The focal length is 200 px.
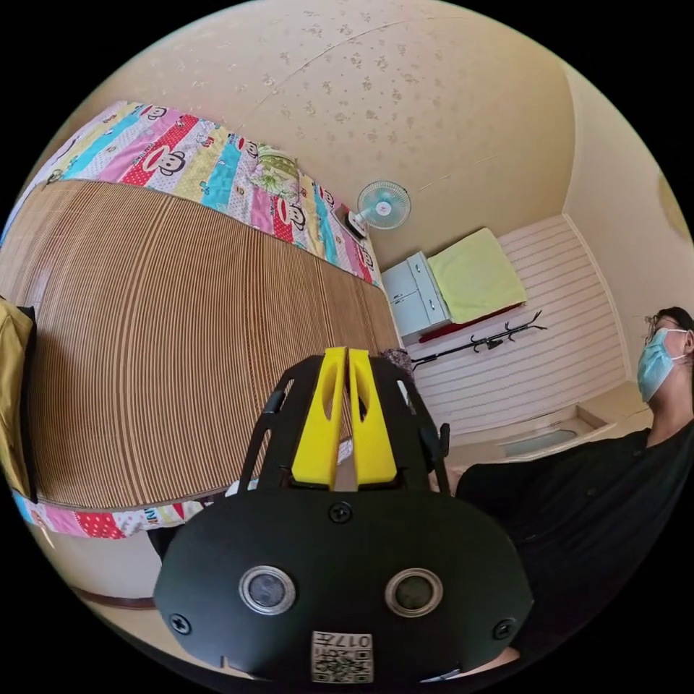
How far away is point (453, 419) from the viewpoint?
2328mm

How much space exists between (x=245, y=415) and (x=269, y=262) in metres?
0.536

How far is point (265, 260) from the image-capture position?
658mm

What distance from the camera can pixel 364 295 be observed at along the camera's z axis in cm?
117.7

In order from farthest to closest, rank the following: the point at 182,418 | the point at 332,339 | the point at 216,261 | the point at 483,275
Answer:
the point at 483,275, the point at 332,339, the point at 216,261, the point at 182,418

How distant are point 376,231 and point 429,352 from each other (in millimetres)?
1584

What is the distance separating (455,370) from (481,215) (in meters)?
1.888

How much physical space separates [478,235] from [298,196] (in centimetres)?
219.1

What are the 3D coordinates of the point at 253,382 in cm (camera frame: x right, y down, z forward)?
(-26.0, 7.7, 50.3)

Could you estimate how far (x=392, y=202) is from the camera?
1.164 m

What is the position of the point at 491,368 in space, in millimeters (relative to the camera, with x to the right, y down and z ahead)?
(1682, 174, 2097)

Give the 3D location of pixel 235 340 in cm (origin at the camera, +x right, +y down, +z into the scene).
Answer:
(-31.2, -3.5, 49.7)

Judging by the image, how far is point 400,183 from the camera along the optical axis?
1291 millimetres

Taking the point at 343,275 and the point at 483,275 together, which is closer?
the point at 343,275

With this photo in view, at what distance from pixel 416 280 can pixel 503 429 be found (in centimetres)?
212.7

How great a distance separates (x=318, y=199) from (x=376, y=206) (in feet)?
1.327

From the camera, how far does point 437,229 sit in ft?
6.270

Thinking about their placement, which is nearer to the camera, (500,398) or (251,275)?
(251,275)

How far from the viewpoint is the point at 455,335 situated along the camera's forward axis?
7.616ft

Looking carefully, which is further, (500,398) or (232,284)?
(500,398)

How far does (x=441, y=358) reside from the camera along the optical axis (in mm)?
2446

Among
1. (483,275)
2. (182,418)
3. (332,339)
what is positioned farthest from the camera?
(483,275)

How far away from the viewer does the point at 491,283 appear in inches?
74.22
